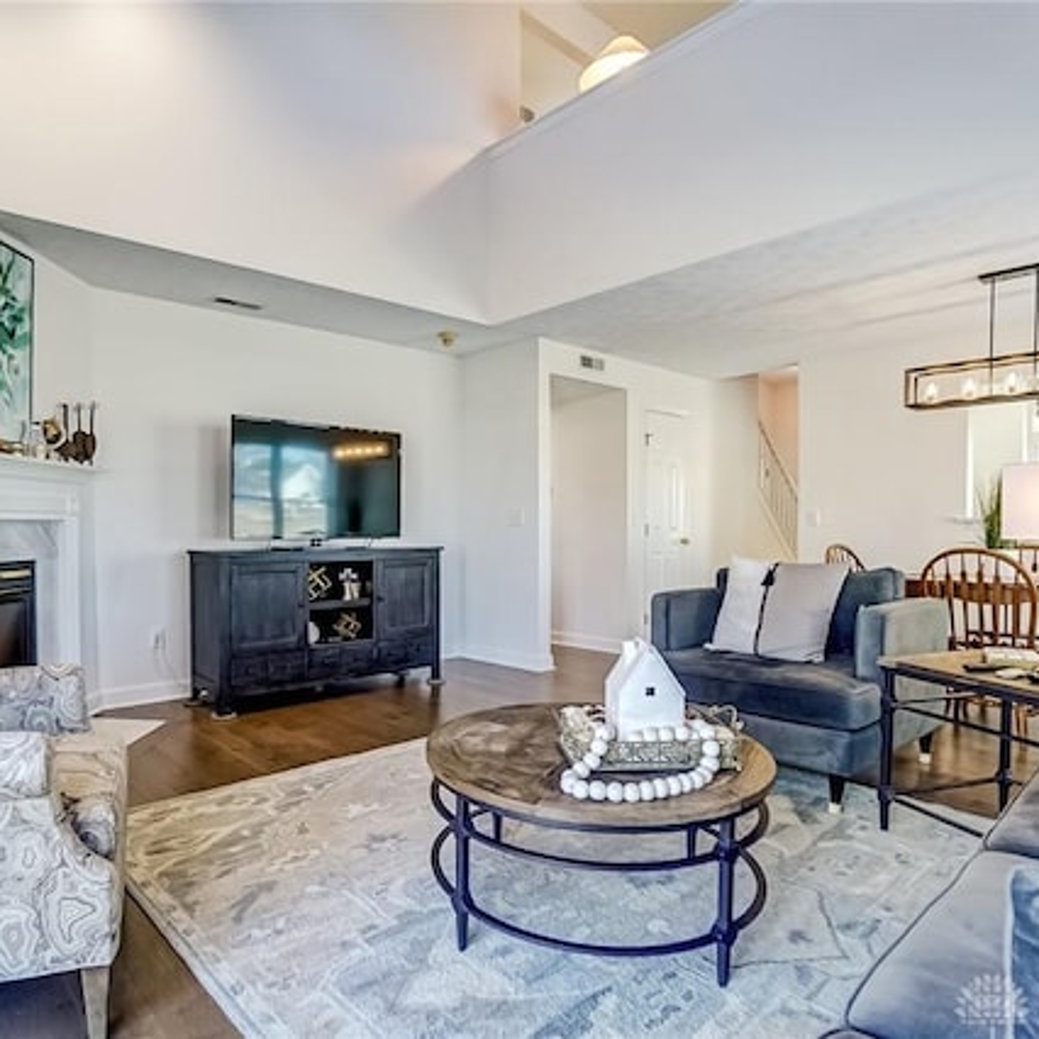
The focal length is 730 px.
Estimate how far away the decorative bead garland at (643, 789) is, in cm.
169.0
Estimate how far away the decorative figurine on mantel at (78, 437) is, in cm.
385.4
